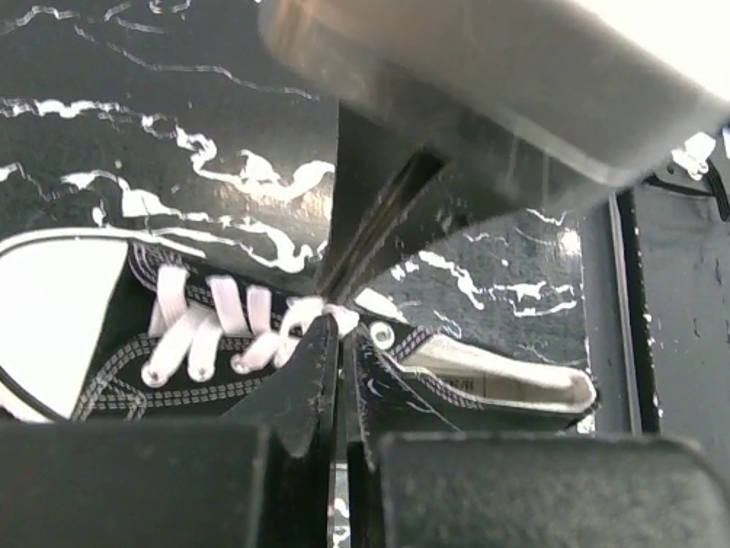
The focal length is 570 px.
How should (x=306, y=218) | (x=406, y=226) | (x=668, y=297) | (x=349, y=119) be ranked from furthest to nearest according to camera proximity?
(x=668, y=297) → (x=306, y=218) → (x=406, y=226) → (x=349, y=119)

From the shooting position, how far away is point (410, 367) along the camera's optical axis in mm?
223

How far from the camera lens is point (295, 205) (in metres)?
0.297

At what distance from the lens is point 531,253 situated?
33.7 centimetres

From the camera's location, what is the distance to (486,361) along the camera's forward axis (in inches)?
9.29

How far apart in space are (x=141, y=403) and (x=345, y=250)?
10.7cm

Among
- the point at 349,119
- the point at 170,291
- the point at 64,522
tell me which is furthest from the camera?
the point at 170,291

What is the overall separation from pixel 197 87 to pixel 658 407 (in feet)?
1.040

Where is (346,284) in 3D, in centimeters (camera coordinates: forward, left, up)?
(18.1, 0.6, -0.3)

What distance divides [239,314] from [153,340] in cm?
3.4

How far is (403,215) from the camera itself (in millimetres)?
144

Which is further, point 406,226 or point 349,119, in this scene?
point 406,226

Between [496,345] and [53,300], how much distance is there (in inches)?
8.55

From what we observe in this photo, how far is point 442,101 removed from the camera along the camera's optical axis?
0.173 ft

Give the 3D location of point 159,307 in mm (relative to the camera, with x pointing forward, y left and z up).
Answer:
(213, 78, -13)

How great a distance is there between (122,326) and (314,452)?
0.168 m

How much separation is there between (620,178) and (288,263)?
24.2 cm

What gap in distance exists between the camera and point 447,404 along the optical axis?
0.785 ft

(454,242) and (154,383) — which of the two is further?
(454,242)

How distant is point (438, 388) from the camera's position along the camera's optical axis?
9.28 inches

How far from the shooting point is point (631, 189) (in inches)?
14.81

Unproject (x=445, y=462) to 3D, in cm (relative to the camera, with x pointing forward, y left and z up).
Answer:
(3.3, -0.5, -1.1)

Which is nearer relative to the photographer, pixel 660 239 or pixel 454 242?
pixel 454 242
